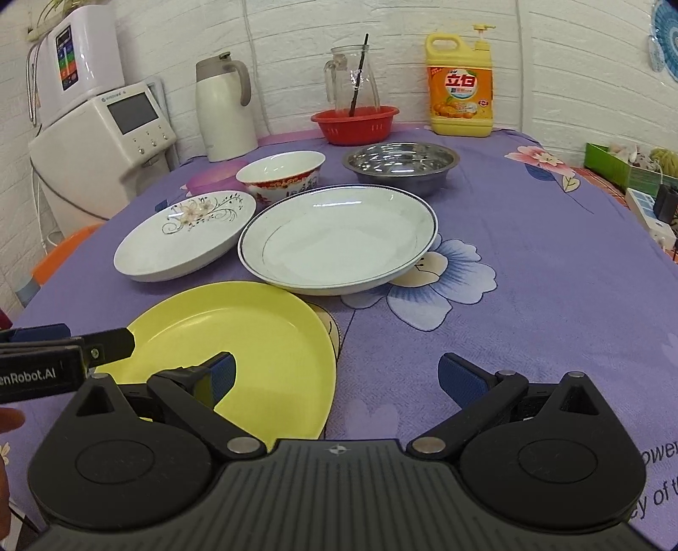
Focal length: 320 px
[INFO] the point at (214, 339) camera depth: 215 millimeters
[INFO] the point at (120, 471) distance from lens: 39 millimeters
[INFO] the point at (121, 245) or the point at (269, 148) farther away: the point at (269, 148)
[INFO] lens-to-point at (345, 468) distance: 50 millimeters
[INFO] the point at (512, 387) depth estimate: 78 millimeters
[INFO] the point at (82, 396) z distance from camera: 60 millimeters
